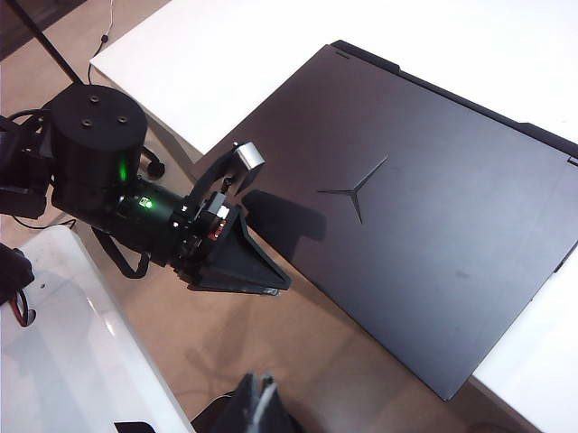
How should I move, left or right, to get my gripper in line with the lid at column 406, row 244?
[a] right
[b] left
a
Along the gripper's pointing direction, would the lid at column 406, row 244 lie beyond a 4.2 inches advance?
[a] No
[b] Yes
b
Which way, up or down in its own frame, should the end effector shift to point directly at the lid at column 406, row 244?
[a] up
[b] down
b
